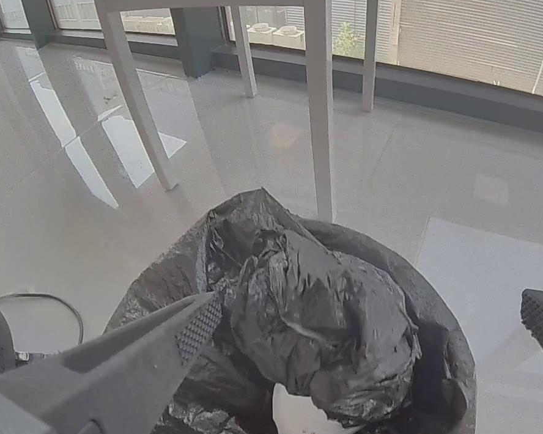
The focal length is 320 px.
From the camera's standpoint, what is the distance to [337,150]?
2.128 feet

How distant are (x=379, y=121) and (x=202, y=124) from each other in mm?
446

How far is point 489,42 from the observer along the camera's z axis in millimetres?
553

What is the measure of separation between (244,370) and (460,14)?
0.806 meters

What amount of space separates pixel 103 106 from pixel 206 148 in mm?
463

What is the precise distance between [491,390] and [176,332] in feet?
1.341

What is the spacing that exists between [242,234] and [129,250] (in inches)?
16.19

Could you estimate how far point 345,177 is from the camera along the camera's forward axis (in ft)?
1.946

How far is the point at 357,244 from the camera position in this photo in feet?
0.704

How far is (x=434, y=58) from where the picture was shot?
67.0cm

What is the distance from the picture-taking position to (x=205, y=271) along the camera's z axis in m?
0.237

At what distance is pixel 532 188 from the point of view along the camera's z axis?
0.472 m

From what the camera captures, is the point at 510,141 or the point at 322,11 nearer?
the point at 322,11

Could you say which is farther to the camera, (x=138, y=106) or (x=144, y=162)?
(x=144, y=162)

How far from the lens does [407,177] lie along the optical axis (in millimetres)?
562

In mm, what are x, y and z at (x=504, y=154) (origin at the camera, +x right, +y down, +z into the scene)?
(493, -115, 544)

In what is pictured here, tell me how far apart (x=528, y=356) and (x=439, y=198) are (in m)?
0.300

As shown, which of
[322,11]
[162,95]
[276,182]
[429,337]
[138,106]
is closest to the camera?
[429,337]

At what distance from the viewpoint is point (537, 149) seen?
1.739 ft

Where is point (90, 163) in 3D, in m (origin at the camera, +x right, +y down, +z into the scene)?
(-0.453, -0.110, 0.761)

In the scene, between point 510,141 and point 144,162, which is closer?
point 510,141

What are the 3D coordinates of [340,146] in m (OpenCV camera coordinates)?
(0.147, -0.150, 0.660)

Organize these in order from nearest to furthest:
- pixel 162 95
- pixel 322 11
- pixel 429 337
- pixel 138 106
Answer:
pixel 429 337 → pixel 322 11 → pixel 138 106 → pixel 162 95
